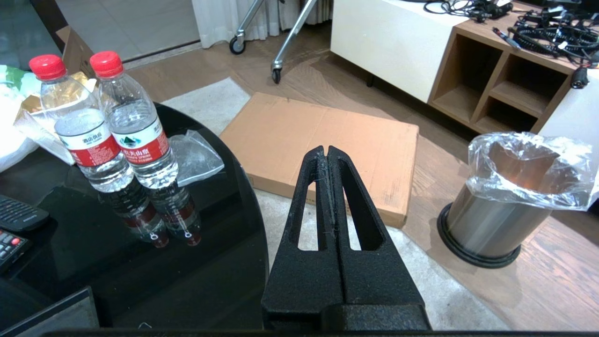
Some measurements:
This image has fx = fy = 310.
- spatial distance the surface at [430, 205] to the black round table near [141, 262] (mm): 905
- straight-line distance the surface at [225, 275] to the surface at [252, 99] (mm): 1082
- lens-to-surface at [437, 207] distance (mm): 1037
